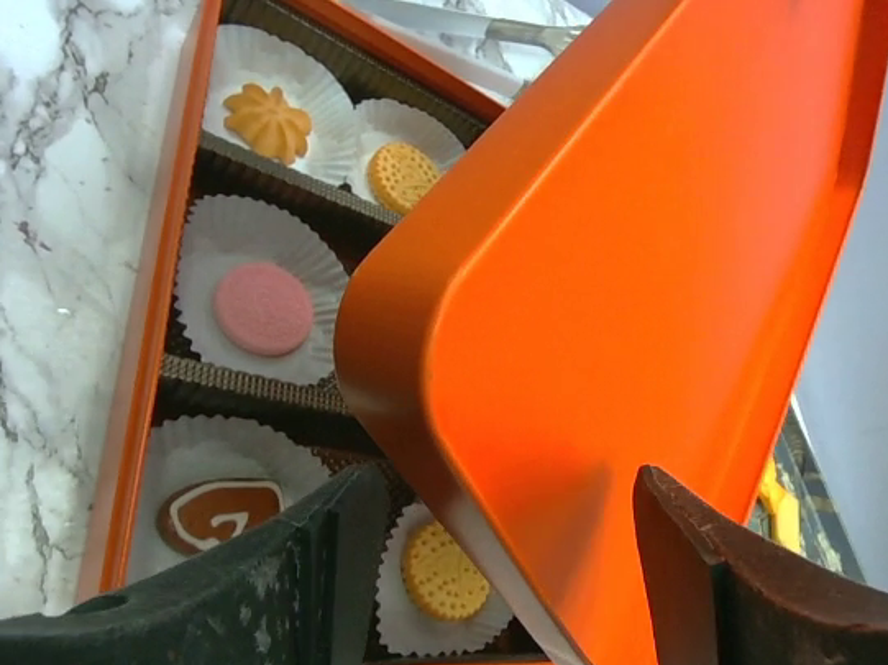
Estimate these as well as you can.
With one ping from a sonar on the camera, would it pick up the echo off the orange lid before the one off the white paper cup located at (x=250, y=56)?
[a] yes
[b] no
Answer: [a] yes
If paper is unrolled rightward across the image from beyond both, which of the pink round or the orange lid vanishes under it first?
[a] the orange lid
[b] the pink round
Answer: [b] the pink round
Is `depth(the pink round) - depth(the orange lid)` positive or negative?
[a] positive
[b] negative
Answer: [a] positive
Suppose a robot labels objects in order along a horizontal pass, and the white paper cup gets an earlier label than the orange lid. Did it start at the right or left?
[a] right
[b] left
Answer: [b] left
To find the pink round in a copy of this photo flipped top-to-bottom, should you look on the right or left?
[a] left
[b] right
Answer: [a] left
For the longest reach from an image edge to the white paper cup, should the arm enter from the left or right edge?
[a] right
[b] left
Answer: [a] right
